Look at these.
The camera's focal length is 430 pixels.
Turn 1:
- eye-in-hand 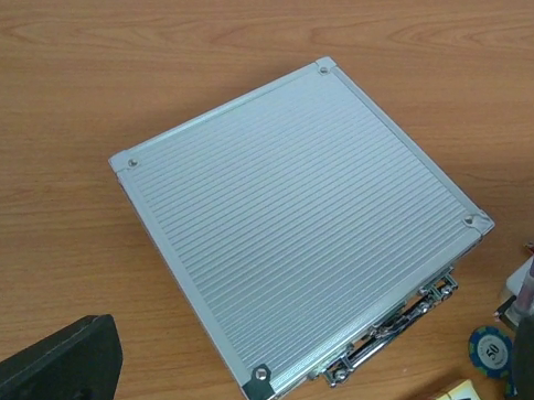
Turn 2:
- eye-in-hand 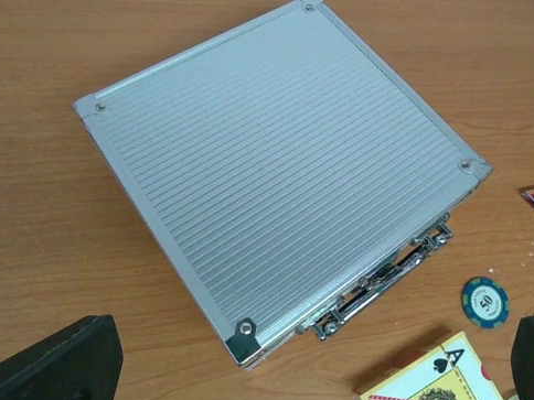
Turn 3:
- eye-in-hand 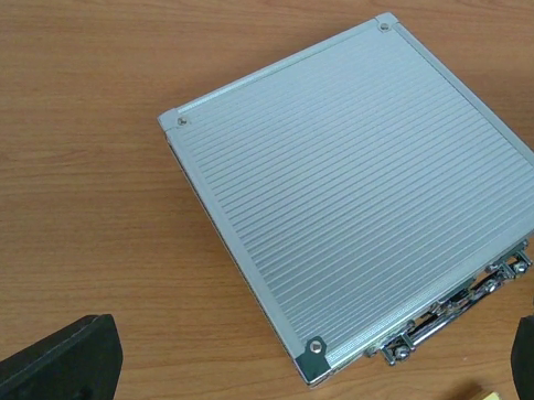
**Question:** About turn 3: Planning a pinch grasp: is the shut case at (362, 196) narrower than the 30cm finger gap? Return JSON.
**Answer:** {"result": true}

